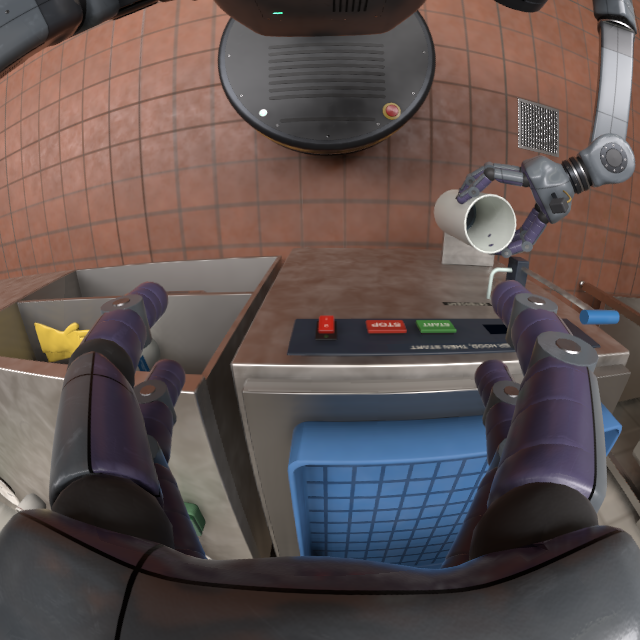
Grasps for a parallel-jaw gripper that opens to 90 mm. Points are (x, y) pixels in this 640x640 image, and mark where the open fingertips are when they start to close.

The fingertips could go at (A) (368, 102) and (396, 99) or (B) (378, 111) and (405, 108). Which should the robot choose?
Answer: B

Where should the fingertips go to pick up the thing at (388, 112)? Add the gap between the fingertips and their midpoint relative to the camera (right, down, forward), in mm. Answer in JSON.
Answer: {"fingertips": [[378, 113], [405, 108]], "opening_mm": 74, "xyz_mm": [185, -536, 703]}

